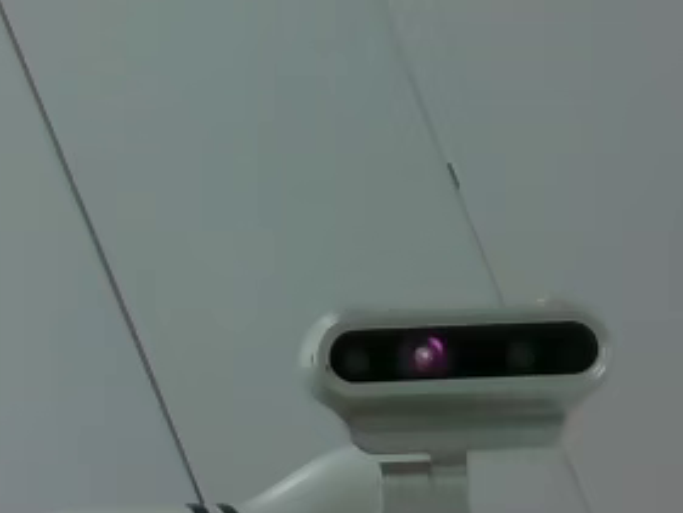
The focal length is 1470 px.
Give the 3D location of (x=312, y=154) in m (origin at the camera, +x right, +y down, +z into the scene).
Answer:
(-0.028, -0.098, 1.415)

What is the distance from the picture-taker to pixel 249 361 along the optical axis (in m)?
1.430

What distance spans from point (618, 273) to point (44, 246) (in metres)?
0.556

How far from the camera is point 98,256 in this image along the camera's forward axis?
1.445 meters

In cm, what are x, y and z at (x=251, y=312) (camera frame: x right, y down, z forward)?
(-8.7, 5.5, 142.8)

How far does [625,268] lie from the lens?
4.539ft

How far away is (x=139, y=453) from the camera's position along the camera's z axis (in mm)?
1448

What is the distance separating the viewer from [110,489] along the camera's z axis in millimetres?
1453

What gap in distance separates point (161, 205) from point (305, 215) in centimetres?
14.3

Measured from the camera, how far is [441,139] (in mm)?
1400

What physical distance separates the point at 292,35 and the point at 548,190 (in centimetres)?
28.4

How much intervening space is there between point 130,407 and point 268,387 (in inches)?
5.56

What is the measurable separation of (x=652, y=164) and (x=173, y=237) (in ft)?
1.501

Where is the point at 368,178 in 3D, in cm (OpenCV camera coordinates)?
(2.5, -7.4, 140.9)

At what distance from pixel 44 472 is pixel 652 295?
61.6cm

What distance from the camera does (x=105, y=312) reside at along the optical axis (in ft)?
4.741

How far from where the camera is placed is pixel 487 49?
1.392 metres

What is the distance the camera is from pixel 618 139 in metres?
1.380
